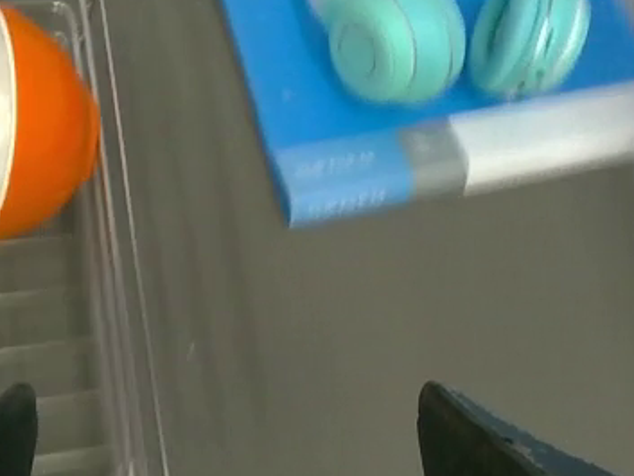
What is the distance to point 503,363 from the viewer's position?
0.462 meters

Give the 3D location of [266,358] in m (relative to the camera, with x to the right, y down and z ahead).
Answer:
(-0.031, 0.073, 0.420)

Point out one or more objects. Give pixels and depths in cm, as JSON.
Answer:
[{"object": "blue book", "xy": [460, 135], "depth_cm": 49.3}, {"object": "orange bowl", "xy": [20, 117], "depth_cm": 29.6}]

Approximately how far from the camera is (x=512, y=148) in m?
0.500

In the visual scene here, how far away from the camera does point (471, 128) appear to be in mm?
498

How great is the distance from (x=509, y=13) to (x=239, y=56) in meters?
0.171

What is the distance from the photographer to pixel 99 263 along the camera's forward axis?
1.351 feet

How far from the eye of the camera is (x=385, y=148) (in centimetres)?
47.5

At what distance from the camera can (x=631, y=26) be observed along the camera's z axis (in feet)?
1.891

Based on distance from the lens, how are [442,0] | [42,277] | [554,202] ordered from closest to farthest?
[42,277], [442,0], [554,202]

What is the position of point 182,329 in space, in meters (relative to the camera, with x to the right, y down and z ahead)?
(-0.080, 0.055, 0.412)

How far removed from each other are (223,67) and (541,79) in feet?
0.673

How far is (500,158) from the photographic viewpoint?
0.495 meters

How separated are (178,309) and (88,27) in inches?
7.72

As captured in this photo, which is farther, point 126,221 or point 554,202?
point 554,202

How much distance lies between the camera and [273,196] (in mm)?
457

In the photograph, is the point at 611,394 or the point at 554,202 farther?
the point at 554,202

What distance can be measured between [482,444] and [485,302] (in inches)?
14.61
